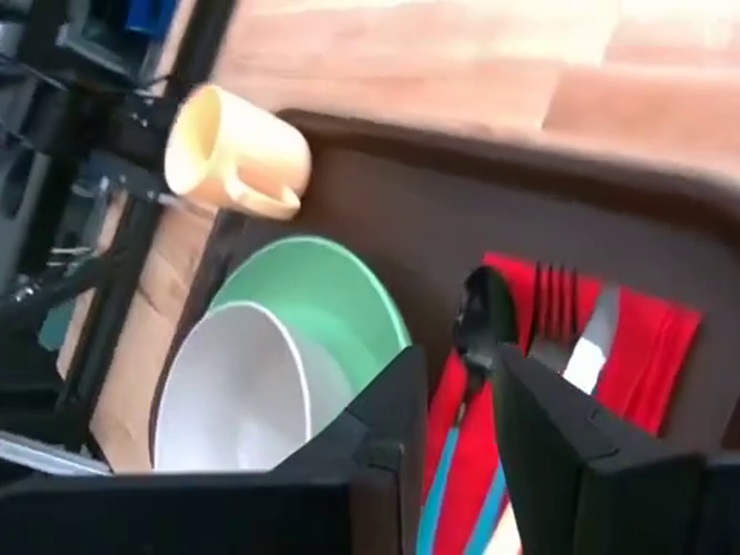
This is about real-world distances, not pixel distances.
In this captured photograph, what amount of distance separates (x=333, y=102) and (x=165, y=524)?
17.03 inches

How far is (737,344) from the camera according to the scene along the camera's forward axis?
0.196 m

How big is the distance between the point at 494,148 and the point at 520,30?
9.1 cm

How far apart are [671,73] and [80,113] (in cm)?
54.5

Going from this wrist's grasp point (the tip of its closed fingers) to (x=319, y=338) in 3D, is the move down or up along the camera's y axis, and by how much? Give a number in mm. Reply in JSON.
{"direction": "down", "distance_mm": 26}

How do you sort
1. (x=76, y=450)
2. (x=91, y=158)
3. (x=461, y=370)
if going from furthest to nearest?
(x=76, y=450)
(x=91, y=158)
(x=461, y=370)

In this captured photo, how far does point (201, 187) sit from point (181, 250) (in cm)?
22.6

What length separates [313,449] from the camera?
0.064 m

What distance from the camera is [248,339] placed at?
36.4 cm

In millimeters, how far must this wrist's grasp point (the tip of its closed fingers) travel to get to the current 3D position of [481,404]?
175

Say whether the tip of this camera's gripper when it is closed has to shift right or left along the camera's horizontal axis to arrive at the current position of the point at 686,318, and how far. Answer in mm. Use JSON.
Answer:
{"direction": "right", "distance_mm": 120}

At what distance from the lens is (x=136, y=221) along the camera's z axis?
625 millimetres

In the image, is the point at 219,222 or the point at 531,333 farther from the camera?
the point at 219,222

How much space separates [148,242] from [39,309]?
0.136 meters

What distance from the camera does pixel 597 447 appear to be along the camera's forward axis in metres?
0.060

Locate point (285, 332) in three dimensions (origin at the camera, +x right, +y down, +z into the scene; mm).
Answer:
(-48, 32, 293)

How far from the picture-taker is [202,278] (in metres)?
0.488

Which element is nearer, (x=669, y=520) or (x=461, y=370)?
(x=669, y=520)

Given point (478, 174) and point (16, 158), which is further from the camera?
point (16, 158)

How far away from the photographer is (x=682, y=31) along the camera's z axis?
23.9 cm

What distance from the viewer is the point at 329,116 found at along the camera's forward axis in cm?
40.1

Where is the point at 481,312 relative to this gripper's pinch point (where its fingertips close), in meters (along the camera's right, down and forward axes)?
(0.041, 0.000, 0.155)

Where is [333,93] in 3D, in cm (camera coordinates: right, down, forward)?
(-3.1, -16.0, 43.8)

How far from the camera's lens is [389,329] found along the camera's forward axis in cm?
29.5

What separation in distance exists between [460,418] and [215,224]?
1.049 feet

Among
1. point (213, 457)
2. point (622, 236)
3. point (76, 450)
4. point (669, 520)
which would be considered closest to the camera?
point (669, 520)

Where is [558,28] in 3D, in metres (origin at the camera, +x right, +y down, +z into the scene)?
(0.114, -0.150, 0.291)
